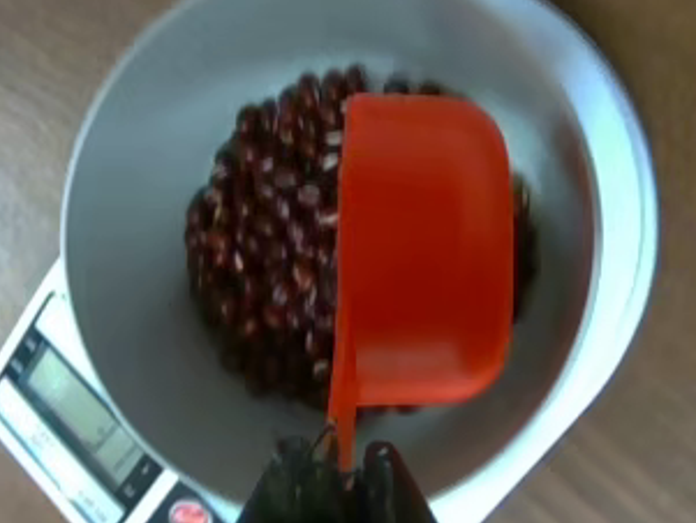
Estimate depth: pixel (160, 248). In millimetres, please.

I'd say 196 millimetres.

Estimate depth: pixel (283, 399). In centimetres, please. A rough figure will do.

Close to 20 centimetres.

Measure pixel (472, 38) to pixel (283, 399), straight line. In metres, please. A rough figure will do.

Roughly 0.10 metres.

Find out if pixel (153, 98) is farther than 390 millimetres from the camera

Nope.

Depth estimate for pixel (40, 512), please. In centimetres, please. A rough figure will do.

Depth: 28 centimetres.

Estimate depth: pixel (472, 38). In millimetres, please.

162 millimetres or so.

